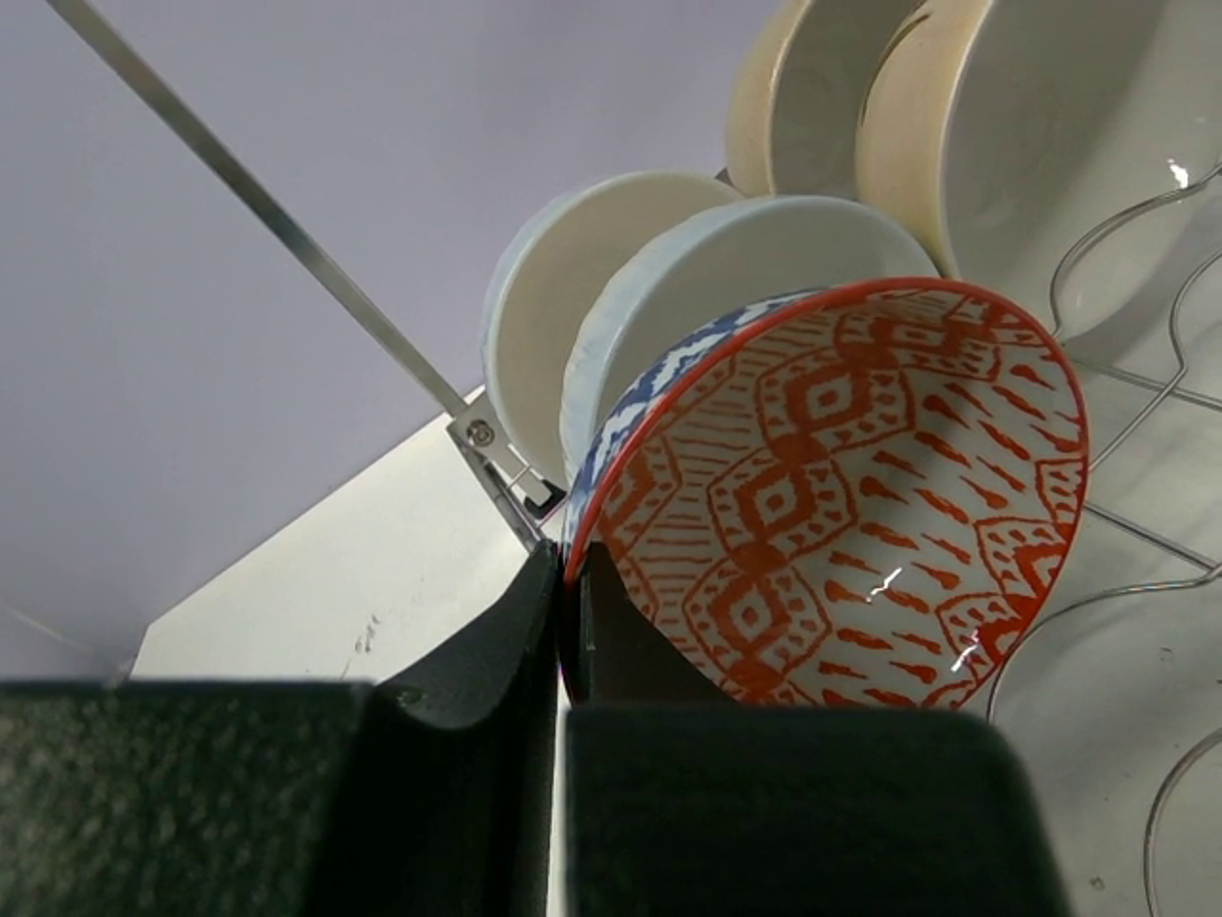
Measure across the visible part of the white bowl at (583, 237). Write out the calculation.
Physical span ≈ 10.3 cm
Opposite edges: (500, 419), (654, 173)
Span in pixels = √((654 - 500)² + (419 - 173)²) = 290 px
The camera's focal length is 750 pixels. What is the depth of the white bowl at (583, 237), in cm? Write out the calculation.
Distance = focal length × physical span / span in pixels = 750 × 10.3 / 290 = 26.6 cm
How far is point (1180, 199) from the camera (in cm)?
23.7
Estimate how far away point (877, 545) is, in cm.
18.4
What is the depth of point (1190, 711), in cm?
18.8
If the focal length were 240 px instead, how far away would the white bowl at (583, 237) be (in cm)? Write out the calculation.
Distance = focal length × physical span / span in pixels = 240 × 10.3 / 290 = 8.5 cm
